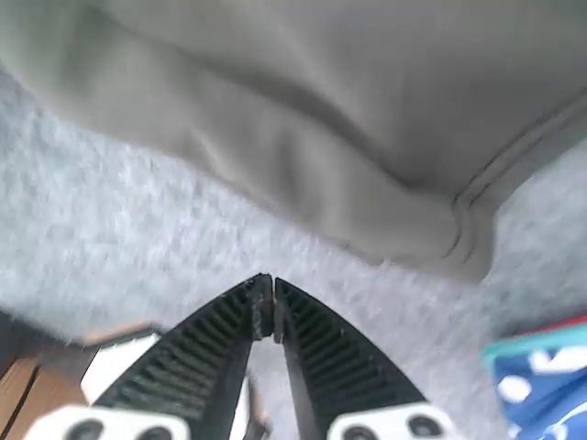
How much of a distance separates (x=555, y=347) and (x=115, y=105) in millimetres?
219

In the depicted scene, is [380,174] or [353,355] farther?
[380,174]

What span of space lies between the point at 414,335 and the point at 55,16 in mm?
214

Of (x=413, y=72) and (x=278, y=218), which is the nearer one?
(x=413, y=72)

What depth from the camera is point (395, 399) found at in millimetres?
83

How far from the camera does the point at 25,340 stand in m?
0.261

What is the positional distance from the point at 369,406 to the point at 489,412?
22.0 centimetres

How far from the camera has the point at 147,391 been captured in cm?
8.4

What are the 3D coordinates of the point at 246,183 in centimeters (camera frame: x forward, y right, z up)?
(17.7, -1.9, 1.4)

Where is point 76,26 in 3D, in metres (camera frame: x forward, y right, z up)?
(0.149, -0.076, 0.068)

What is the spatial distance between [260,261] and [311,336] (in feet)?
0.332

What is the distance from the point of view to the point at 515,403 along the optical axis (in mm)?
196

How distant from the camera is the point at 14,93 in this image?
0.166 metres

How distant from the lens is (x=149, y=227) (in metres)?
0.199

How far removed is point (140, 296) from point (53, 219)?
6.0 centimetres

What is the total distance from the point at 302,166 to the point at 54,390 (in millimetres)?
246

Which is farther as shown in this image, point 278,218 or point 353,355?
point 278,218

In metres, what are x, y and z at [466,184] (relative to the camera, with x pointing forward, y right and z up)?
(0.166, 0.070, 0.013)

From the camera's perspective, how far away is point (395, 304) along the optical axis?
0.210m

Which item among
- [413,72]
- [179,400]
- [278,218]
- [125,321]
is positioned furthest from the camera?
[125,321]

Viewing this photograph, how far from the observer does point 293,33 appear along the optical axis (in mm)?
142

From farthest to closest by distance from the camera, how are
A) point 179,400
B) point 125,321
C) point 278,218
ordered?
1. point 125,321
2. point 278,218
3. point 179,400

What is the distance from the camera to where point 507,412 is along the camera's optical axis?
0.199 m
